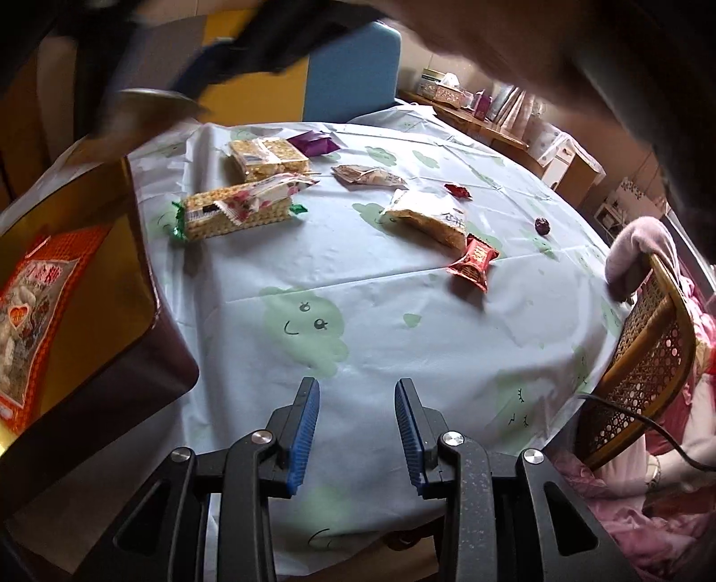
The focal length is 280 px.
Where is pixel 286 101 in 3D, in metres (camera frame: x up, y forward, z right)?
(0.737, 0.731, -0.243)

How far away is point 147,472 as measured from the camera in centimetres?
9.4

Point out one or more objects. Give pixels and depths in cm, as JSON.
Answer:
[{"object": "worktop", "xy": [403, 341], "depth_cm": 17.6}, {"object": "purple wrapper", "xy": [314, 144], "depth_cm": 30.6}, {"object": "red candy", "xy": [475, 263], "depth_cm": 21.9}, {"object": "dark date", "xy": [542, 224], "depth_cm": 34.8}]

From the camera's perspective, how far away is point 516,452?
0.151m

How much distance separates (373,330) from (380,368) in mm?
26

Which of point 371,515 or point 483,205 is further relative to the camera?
point 483,205

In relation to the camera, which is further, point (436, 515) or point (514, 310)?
point (514, 310)

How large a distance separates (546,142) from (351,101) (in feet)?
4.310

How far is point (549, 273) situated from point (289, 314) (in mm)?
315

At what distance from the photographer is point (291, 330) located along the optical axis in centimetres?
15.9

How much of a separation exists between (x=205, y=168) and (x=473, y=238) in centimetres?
30.4

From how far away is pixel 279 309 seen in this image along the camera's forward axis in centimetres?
16.5

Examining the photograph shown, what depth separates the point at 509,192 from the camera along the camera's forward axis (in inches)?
17.29

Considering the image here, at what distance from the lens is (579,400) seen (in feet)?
0.631

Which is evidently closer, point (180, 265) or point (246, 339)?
point (246, 339)

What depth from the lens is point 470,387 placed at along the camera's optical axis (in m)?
0.166

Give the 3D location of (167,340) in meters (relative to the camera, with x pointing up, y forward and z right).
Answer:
(-0.012, 0.096, -0.079)

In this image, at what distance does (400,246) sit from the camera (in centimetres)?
23.5
